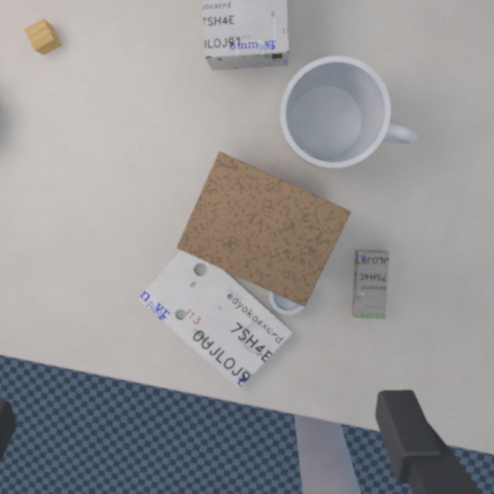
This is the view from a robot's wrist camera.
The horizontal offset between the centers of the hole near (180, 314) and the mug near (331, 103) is 22.2 centimeters.
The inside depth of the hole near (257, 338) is 0.5 centimeters.
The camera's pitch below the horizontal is 82°.
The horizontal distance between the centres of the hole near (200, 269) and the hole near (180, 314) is 4.7 centimeters.
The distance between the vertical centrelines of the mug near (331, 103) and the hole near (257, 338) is 20.8 centimeters.
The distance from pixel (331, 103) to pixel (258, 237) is 19.6 centimeters.
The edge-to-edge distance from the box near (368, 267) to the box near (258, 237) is 4.4 centimeters.
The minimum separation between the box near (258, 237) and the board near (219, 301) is 1.6 centimeters.
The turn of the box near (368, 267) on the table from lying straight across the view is 89°.
